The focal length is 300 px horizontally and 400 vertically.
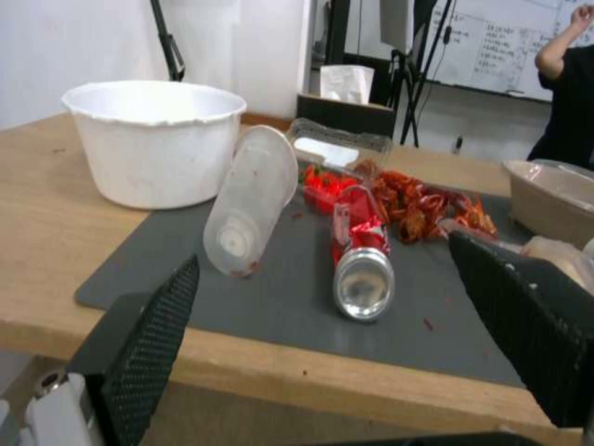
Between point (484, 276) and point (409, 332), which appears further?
point (409, 332)

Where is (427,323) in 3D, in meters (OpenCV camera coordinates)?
(0.120, 0.066, 0.276)

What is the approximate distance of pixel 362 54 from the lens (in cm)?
249.0

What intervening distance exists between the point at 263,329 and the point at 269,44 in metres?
0.60

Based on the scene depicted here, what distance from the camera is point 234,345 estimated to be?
0.24 m

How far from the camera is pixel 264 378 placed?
0.730 ft

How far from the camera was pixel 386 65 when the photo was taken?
7.664ft

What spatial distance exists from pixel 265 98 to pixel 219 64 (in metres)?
0.14

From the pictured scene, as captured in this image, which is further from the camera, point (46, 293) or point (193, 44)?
point (193, 44)

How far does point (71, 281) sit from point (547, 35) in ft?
10.23

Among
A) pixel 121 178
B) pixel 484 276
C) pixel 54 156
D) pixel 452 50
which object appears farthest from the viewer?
pixel 452 50

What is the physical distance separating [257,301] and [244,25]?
0.59 metres

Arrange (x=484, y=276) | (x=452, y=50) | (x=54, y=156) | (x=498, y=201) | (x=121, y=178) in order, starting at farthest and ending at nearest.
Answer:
(x=452, y=50), (x=498, y=201), (x=54, y=156), (x=121, y=178), (x=484, y=276)

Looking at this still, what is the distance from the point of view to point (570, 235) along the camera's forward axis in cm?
41.7

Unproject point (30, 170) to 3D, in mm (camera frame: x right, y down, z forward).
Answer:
(-376, -60, 423)

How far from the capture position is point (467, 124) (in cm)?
274.9

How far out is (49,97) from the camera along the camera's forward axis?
0.84 metres

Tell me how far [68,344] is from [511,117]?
10.988ft

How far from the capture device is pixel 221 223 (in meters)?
0.28

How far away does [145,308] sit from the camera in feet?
0.28

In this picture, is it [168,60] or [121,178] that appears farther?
[168,60]

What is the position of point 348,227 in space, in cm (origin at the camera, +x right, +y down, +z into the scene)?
(5.5, 0.1, 31.6)

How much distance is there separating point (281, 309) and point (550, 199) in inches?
16.19
